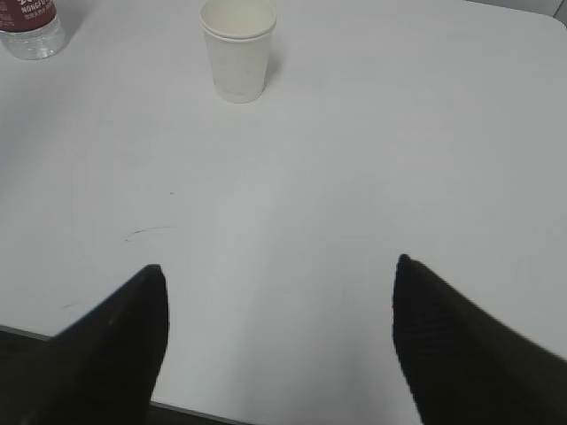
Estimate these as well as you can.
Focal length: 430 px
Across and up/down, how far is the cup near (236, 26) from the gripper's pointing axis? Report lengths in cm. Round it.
Left by 4 centimetres; up by 5 centimetres.
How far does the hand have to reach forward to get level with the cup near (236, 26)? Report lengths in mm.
About 385 millimetres.
